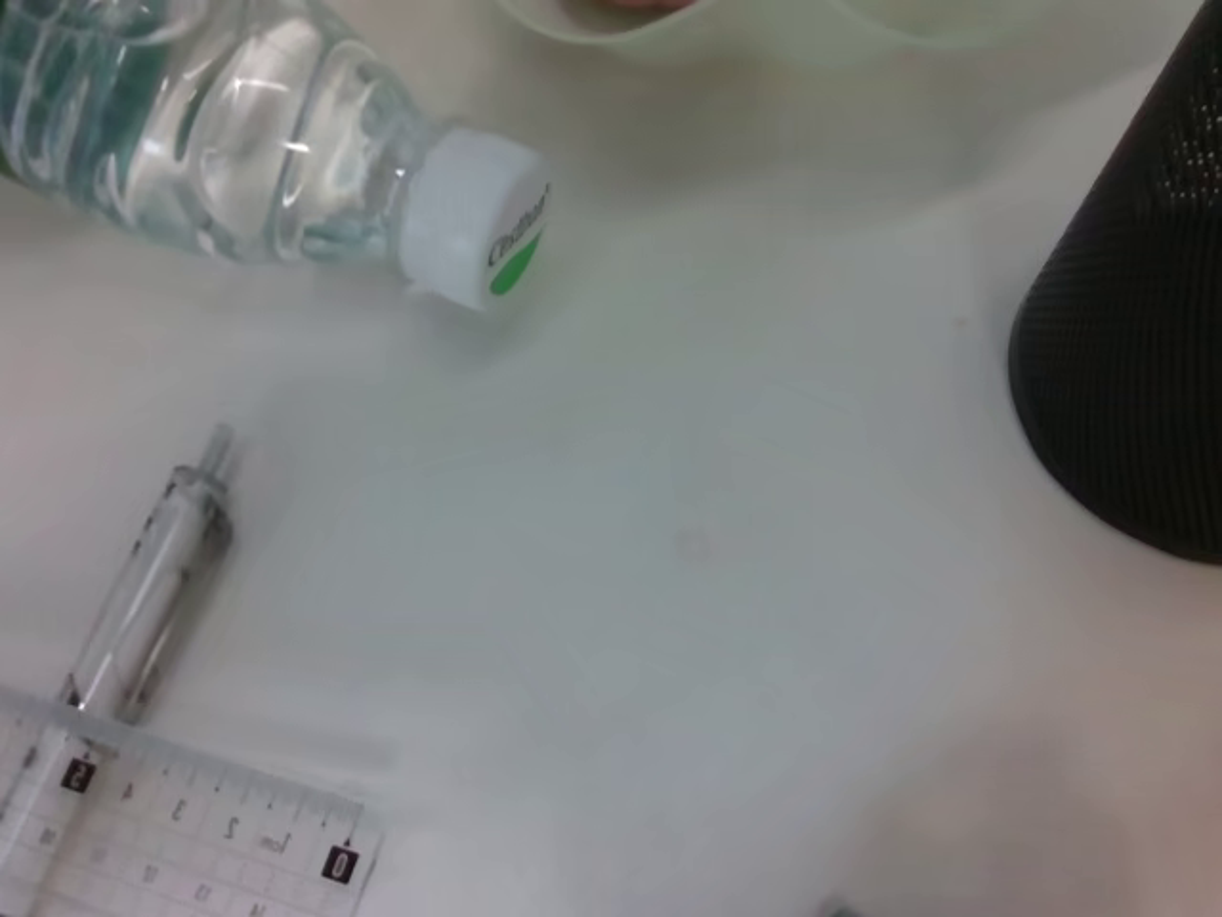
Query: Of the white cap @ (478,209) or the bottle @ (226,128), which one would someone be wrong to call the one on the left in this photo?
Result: the white cap
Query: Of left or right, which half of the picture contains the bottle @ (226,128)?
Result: left
